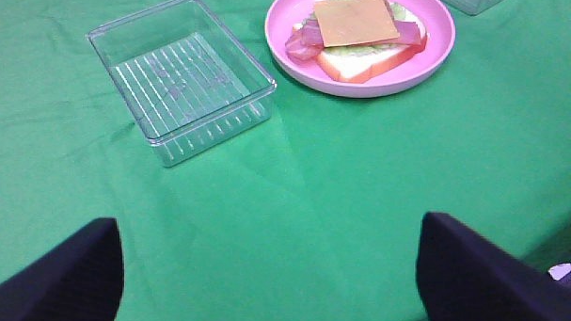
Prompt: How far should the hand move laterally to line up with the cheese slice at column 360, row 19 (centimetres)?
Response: right: 11.1cm

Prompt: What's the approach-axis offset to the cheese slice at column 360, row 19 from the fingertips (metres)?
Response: 0.429m

